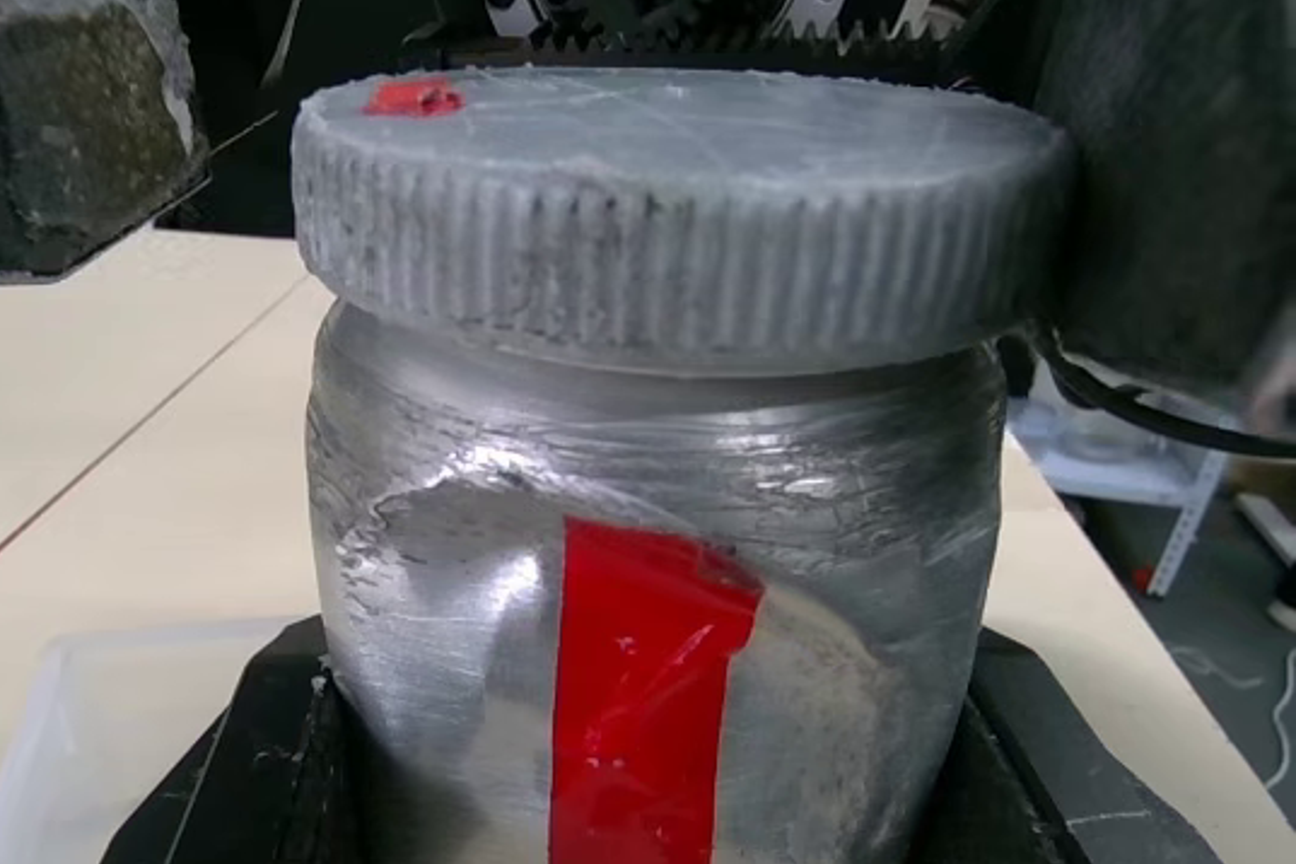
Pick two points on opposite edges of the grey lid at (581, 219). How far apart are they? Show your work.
Actual size: about 4.7 cm
Edge pixels: (295, 211), (1053, 234)
Size in pixels = sqrt((1053 - 295)^2 + (234 - 211)^2) = 758 px
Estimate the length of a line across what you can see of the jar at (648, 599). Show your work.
Actual size: about 4.6 cm
Edge pixels: (322, 599), (981, 599)
Size in pixels = 981 - 322 = 659 px
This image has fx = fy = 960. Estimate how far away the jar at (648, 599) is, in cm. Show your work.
Depth = focal length * actual size / size in pixels = 960 * 4.6 / 659 = 6.7 cm
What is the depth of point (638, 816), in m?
0.064
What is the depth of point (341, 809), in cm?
7.6
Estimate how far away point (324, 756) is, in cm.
7.2
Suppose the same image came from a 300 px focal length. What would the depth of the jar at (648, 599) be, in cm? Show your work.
Depth = focal length * actual size / size in pixels = 300 * 4.6 / 659 = 2.1 cm
